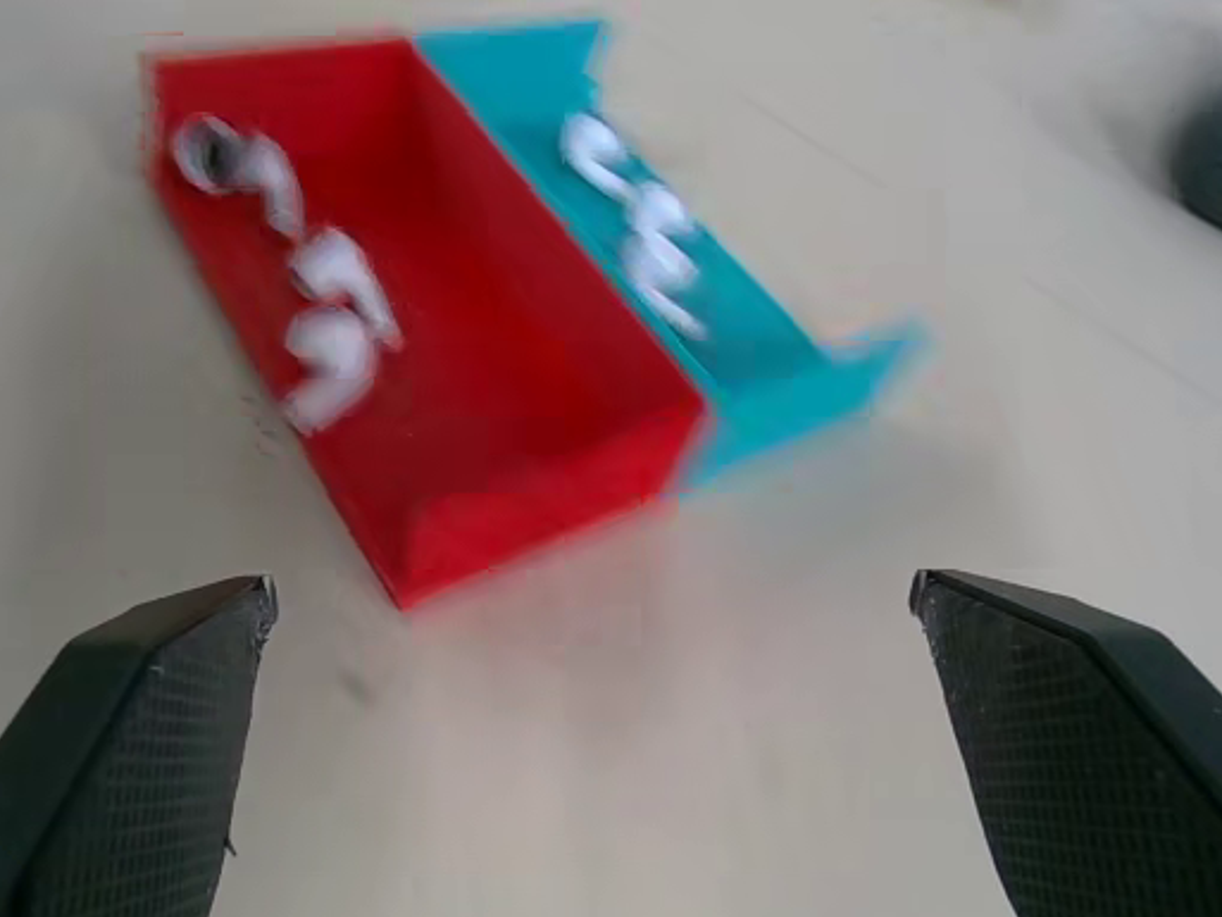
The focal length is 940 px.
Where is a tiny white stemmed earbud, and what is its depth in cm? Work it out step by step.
Position in the image: (329, 267)
Endpoints: (307, 244), (399, 336)
Size in pixels = √((399 − 307)² + (336 − 244)²) = 130 px
True size ≈ 3.7 cm
Depth = focal length × true size ÷ size in pixels = 940 × 3.7 ÷ 130 = 26.8 cm
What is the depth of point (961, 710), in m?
0.095
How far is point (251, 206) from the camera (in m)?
0.278
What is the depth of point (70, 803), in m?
0.061
